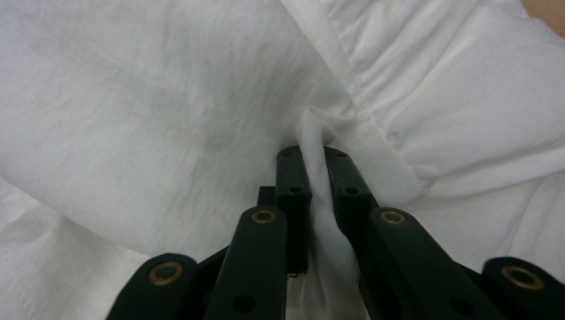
Question: Find out if the spot at pixel column 117, row 64 is farther than 36 cm from the camera
Answer: no

Question: How far away does the spot at pixel column 295, row 191 sit from the point where this was shot? Tell me briefly.
Answer: About 8.4 cm from the camera.

Question: Taking 3.9 cm as the threshold, is the spot at pixel column 268, row 223 beyond it from the camera?
Answer: yes

Question: If I'm looking through this camera, how far away is the spot at pixel column 295, row 248? Answer in a sentence.
Answer: The camera is 8.1 cm from the spot at pixel column 295, row 248.

